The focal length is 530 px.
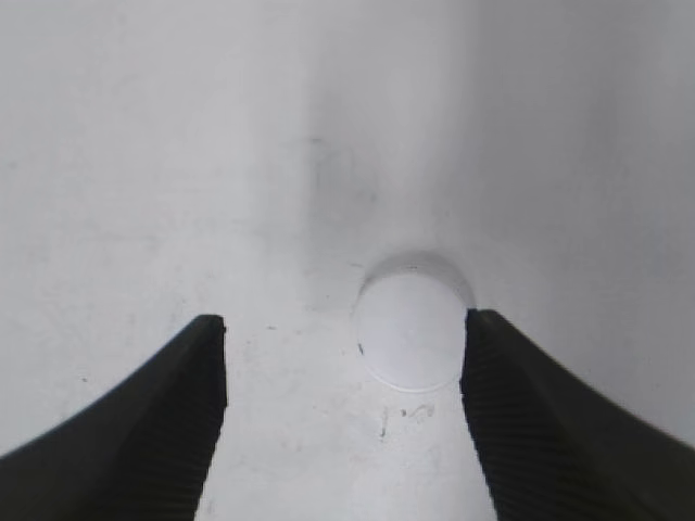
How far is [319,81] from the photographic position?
16.1cm

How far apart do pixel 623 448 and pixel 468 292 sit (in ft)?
0.309

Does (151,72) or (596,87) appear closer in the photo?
(596,87)

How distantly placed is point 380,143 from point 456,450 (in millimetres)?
101

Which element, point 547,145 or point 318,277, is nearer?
point 547,145

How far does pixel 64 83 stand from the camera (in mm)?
180

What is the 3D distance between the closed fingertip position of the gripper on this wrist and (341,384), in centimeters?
6.1

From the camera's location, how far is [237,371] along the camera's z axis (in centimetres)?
18.5

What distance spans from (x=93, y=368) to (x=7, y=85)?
10.4 centimetres

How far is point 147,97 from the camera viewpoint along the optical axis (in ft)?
0.572

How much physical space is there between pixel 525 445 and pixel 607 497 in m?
0.027

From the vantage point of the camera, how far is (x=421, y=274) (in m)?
0.165

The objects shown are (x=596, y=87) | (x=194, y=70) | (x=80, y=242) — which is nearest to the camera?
(x=596, y=87)

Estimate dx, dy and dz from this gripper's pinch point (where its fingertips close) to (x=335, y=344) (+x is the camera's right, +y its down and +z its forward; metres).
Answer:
(-0.004, 0.009, 0.055)

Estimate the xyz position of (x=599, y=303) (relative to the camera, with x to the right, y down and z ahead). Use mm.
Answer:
(73, 18, 156)

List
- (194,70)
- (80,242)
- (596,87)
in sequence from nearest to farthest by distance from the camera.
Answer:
(596,87) < (194,70) < (80,242)

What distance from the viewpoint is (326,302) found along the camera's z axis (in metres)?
0.174

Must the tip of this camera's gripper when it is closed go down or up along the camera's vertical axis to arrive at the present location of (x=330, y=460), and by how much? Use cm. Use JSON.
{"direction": "down", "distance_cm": 5.0}

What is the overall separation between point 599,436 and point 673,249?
3.84 inches

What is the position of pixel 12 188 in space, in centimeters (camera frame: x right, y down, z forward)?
(-12.0, -1.9, 19.2)

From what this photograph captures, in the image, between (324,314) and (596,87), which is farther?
(324,314)

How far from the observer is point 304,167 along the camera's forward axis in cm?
16.7

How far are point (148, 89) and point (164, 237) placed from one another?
0.160 ft

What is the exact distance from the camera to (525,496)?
0.087 metres

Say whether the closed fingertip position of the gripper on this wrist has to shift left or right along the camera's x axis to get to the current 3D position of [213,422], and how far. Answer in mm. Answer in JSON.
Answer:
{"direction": "left", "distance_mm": 27}

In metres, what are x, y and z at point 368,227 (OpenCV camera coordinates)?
(0.006, -0.004, 0.166)

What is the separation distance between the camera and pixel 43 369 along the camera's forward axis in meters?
0.203
